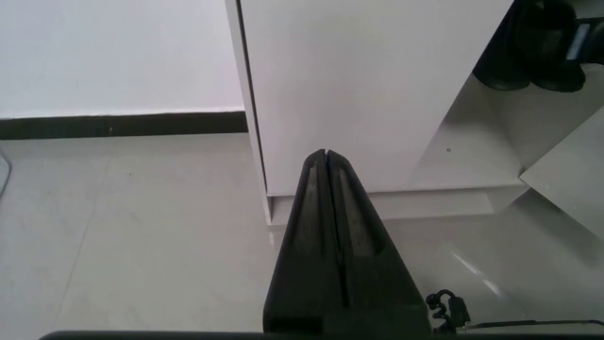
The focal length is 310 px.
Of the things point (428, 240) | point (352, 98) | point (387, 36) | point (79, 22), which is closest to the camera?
point (387, 36)

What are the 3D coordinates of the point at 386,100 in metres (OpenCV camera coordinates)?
(0.096, -0.082, 0.341)

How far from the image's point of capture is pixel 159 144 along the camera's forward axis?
27.71 inches

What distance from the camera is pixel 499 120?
22.51 inches

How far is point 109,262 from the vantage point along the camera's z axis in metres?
0.562

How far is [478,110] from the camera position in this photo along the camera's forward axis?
58.7 centimetres

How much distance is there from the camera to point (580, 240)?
61.4 centimetres

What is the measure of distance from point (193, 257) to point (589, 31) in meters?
0.615

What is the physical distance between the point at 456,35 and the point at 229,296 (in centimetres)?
49.9

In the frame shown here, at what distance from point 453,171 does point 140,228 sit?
23.02 inches

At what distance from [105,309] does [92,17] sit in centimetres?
47.8

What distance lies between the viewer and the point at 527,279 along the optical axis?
0.570 metres

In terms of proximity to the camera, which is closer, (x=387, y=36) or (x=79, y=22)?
(x=387, y=36)

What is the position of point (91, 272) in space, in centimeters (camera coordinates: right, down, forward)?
(-37.0, 17.4, 55.1)

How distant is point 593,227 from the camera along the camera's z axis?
465mm

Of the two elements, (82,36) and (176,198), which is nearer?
(82,36)

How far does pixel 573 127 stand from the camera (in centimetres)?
42.0
